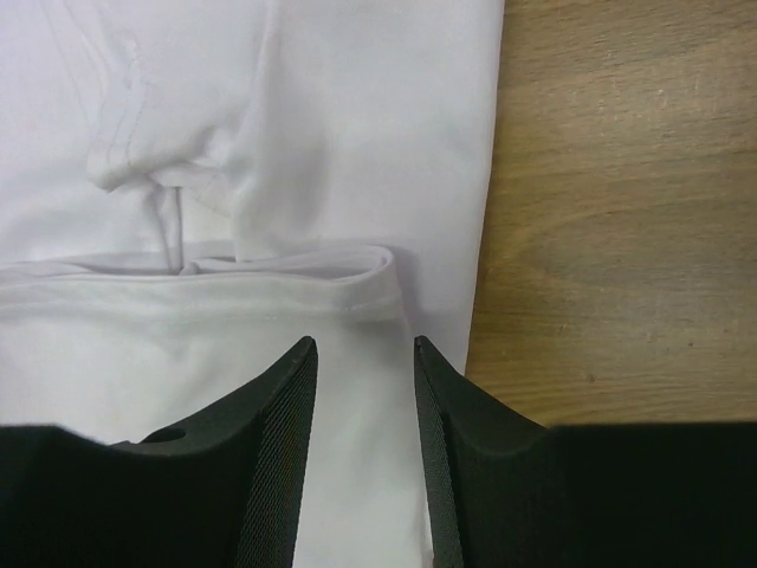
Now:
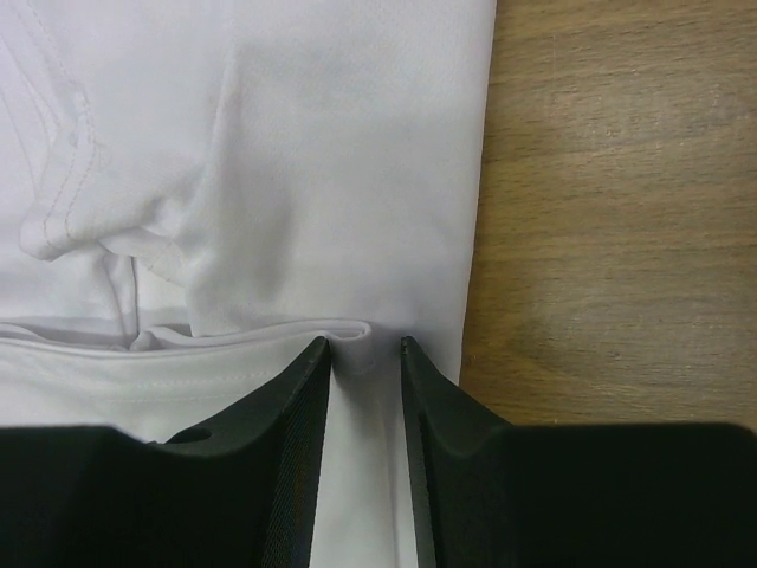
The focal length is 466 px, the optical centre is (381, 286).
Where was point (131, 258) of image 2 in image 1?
[178, 193]
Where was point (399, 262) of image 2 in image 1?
[421, 181]
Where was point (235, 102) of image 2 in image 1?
[273, 38]
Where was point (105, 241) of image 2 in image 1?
[156, 175]
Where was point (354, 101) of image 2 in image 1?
[380, 33]
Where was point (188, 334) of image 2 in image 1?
[231, 259]
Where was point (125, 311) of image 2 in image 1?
[171, 245]
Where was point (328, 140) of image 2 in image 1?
[357, 71]
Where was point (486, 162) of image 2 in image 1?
[500, 87]
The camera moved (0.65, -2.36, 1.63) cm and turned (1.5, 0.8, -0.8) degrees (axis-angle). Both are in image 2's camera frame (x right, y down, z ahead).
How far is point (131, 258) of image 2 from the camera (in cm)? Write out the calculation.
In image 1: (178, 193)
Lens distortion: small
With the camera's turn undone = (178, 193) rotated by (-1.5, -0.8, 0.8) degrees = (172, 202)
Disparity in y = 202 - 258 = -56 px
Pixels from centre = 202 - 286 = -84 px
Depth = (focal length · move down - pixels from centre · move ahead) / disparity = (466 · (-2.36) - (-84) · 1.63) / (-56) = (-1099.76 - (-136.92)) / (-56) = -962.84 / (-56) = 17.2 cm
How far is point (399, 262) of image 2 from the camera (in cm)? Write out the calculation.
In image 1: (421, 181)
Lens distortion: small
With the camera's turn undone = (421, 181) rotated by (-1.5, -0.8, 0.8) degrees = (416, 194)
Disparity in y = 194 - 262 = -68 px
Pixels from centre = 194 - 286 = -92 px
Depth = (focal length · move down - pixels from centre · move ahead) / disparity = (466 · (-2.36) - (-92) · 1.63) / (-68) = (-1099.76 - (-149.96)) / (-68) = -949.8 / (-68) = 14.0 cm
